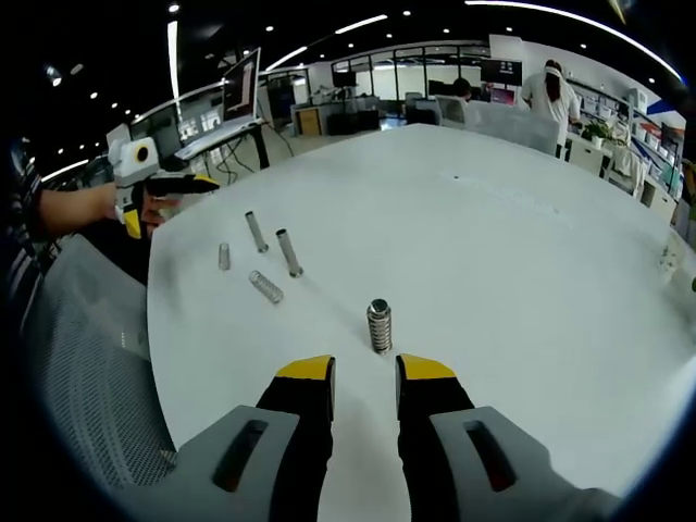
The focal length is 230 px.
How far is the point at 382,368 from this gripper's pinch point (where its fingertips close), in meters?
0.046

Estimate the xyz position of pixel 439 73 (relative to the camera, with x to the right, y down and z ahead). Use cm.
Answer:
(188.2, -420.3, 375.1)

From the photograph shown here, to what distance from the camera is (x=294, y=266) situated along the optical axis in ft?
0.803

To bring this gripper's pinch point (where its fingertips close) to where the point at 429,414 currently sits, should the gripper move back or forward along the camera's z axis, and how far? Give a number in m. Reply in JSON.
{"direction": "back", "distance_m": 0.065}

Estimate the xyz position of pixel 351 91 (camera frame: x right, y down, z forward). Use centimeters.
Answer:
(-12.4, -371.7, 420.4)

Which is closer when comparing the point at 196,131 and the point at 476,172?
the point at 476,172

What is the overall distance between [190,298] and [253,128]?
551 mm

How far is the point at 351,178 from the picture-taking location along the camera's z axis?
461 mm

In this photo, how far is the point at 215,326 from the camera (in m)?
0.206

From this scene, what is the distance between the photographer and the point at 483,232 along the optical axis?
27.8cm

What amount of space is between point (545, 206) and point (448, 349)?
1.201 ft

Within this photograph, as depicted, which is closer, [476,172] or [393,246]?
[393,246]

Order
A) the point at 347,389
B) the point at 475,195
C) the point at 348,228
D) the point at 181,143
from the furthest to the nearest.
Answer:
the point at 181,143 → the point at 475,195 → the point at 348,228 → the point at 347,389

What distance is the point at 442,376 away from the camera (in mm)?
81

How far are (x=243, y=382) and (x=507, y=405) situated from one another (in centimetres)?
21.2

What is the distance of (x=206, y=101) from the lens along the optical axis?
3.384 meters

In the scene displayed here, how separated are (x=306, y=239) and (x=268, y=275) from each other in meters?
0.075

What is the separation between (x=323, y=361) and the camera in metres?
0.099

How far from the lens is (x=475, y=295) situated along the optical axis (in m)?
0.203

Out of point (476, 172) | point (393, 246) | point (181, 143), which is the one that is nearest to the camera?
point (393, 246)

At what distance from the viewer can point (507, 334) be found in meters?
0.163

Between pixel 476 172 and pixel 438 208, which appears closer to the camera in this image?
pixel 438 208

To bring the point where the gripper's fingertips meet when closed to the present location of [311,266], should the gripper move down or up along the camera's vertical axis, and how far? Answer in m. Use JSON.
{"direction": "up", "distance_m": 0.051}

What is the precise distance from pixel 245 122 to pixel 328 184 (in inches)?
16.57

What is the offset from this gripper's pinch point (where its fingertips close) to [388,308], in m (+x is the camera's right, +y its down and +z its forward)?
(0.016, -0.030, 0.017)

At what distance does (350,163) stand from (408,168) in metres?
0.149

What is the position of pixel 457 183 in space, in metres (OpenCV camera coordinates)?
(0.195, -0.146, 0.405)
